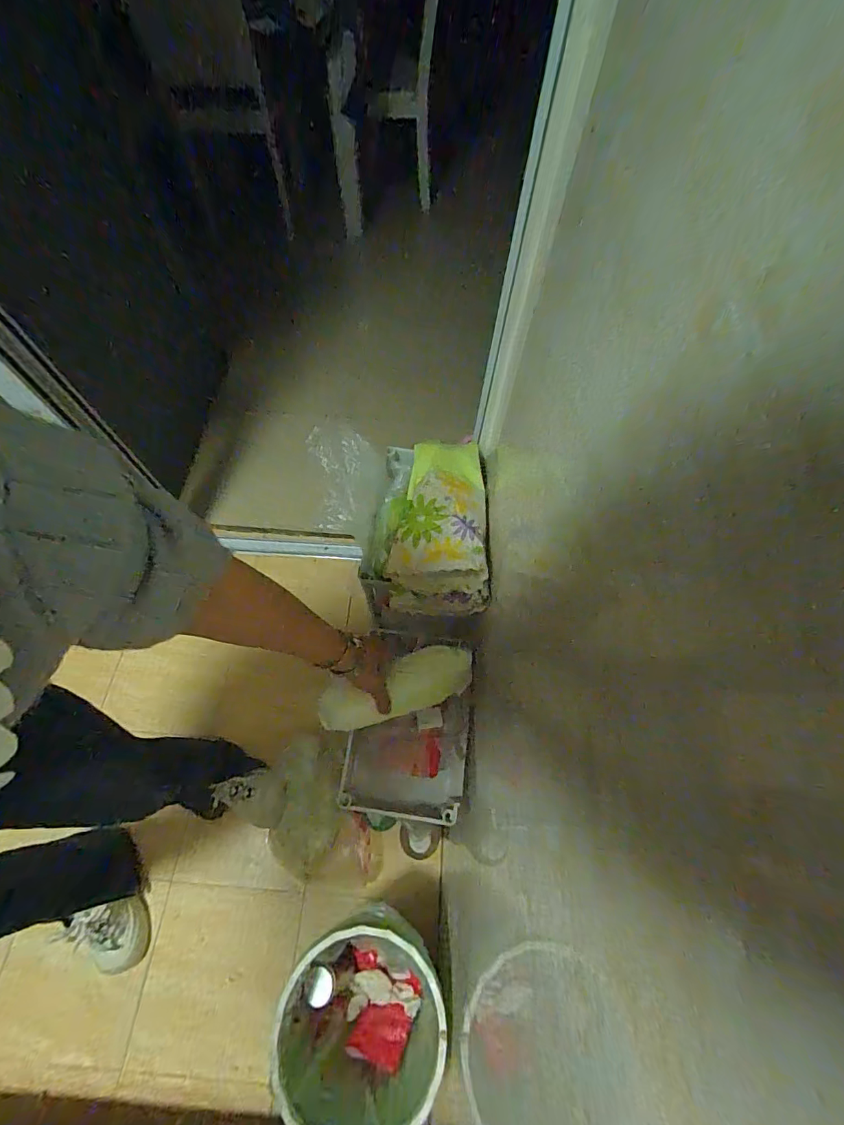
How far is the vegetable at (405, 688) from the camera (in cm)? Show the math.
Opposite edges: (317, 711), (472, 661)
Real span: about 22.7 cm
Apparent span = sqrt((472 - 317)^2 + (711 - 661)^2) = 163 px
Focal length: about 430 px
Distance from the camera = focal length * real span / apparent span = 430 * 22.7 / 163 = 59.9 cm
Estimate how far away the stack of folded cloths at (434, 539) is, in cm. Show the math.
Opposite edges: (426, 441), (426, 617)
Real span: about 28.1 cm
Apparent span = 617 - 441 = 176 px
Distance from the camera = focal length * real span / apparent span = 430 * 28.1 / 176 = 68.7 cm
